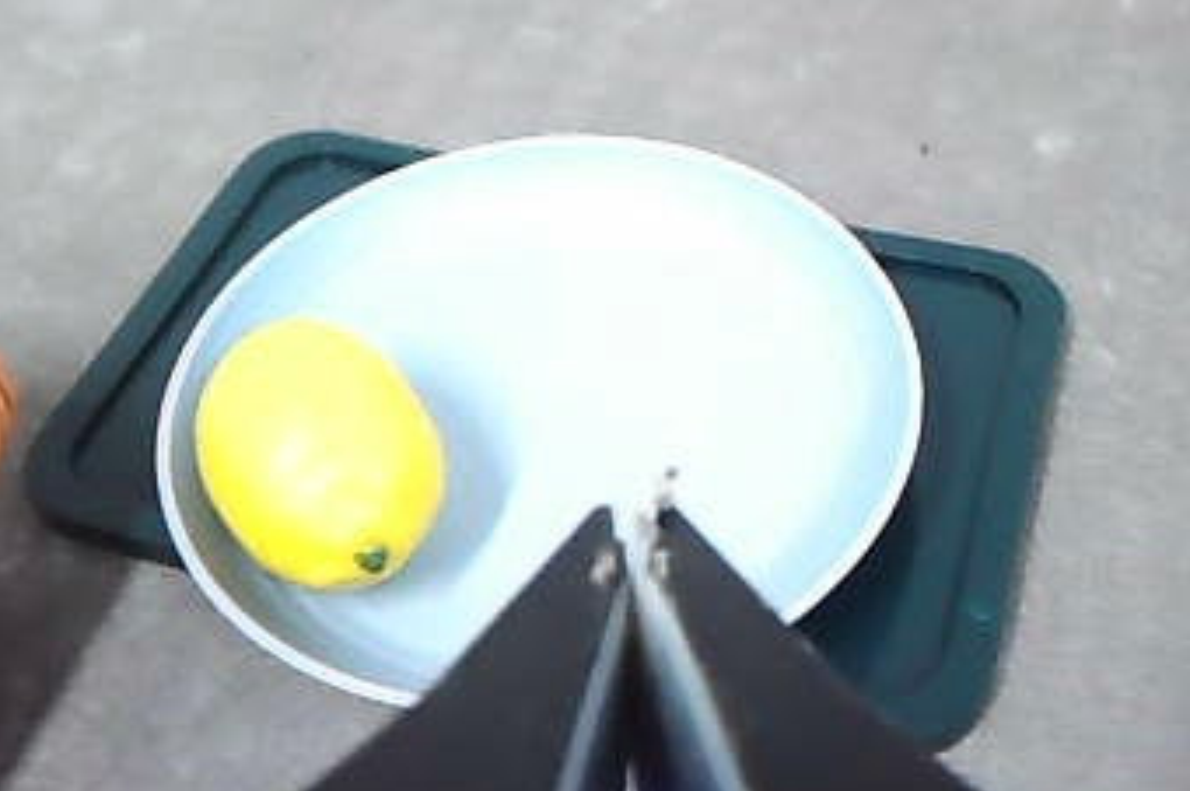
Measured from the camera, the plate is 0.46 m away.
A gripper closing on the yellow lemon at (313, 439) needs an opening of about 0.07 m.
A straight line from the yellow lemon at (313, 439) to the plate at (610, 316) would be 0.11 m long.
